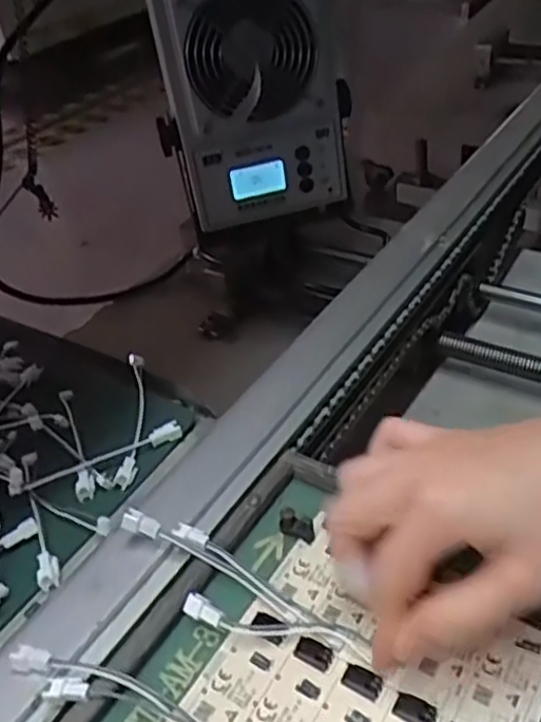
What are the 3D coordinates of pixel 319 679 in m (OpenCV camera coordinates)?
(0.021, 0.136, 0.305)

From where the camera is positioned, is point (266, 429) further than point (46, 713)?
Yes

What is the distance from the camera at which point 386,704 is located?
293 millimetres

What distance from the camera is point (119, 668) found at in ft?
1.010

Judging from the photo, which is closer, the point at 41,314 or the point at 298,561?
the point at 298,561

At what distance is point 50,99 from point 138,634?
5.425ft

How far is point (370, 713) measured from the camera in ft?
0.958

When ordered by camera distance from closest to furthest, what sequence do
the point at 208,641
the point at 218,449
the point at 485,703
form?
the point at 485,703
the point at 208,641
the point at 218,449

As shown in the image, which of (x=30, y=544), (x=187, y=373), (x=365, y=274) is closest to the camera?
(x=30, y=544)

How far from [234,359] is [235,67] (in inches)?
9.78

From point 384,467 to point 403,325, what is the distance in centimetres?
20.9

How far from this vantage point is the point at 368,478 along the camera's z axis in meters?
0.295

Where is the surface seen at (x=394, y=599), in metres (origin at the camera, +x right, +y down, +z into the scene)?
(0.050, 0.095, 0.282)

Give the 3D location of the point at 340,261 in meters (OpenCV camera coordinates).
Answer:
(0.066, -0.095, 0.662)

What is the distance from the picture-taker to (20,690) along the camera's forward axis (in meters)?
0.312

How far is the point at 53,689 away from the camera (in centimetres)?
30.0

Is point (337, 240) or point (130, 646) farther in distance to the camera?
point (337, 240)

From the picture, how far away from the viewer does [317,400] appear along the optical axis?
43.6 centimetres

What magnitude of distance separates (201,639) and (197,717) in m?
0.034

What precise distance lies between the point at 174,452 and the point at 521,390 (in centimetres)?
29.3

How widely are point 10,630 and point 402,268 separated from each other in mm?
341

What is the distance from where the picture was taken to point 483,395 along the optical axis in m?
0.563

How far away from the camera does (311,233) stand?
71.1 centimetres
